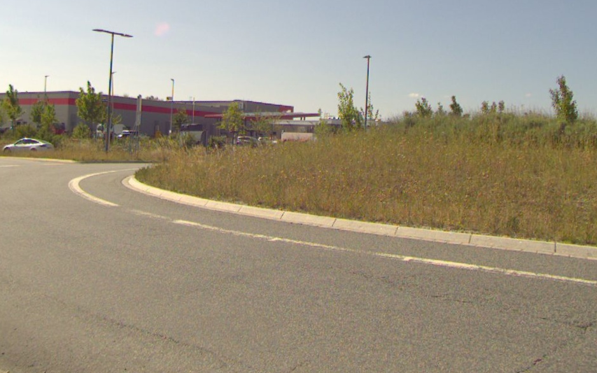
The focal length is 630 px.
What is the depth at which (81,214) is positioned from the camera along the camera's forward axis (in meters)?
9.45

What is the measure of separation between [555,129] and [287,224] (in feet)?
25.1

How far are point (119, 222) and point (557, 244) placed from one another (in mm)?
5731

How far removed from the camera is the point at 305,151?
54.2 ft

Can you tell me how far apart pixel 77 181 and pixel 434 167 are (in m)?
8.36

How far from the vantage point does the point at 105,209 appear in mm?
10160

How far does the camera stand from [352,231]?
349 inches

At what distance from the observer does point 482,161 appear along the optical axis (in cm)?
1288

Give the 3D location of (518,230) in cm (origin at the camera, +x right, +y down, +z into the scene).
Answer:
(292, 55, 893)

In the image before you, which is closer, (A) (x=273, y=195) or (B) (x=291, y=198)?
(B) (x=291, y=198)

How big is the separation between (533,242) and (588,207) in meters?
2.47

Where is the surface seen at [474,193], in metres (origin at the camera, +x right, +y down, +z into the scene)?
(2.98, 0.08, 11.24)

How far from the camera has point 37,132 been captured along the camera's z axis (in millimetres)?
57386

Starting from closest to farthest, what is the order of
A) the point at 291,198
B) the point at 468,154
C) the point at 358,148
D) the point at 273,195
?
the point at 291,198, the point at 273,195, the point at 468,154, the point at 358,148

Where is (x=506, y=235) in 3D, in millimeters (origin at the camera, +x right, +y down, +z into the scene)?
(2645, 582, 8549)

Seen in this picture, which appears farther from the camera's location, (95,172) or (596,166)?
(95,172)

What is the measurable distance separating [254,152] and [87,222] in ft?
29.7

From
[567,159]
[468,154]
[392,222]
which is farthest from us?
[468,154]

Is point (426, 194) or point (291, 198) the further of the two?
point (426, 194)

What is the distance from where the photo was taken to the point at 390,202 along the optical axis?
35.3ft

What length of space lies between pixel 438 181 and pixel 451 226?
309 cm

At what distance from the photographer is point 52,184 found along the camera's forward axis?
45.3ft

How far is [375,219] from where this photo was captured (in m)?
9.37
